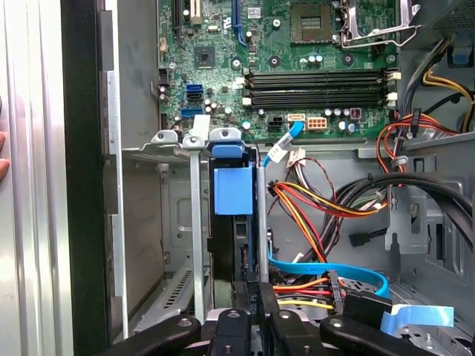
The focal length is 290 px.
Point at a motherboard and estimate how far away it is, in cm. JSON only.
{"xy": [261, 66], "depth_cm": 30.3}
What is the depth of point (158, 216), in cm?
30.7
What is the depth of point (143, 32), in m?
0.271
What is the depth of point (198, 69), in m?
0.304
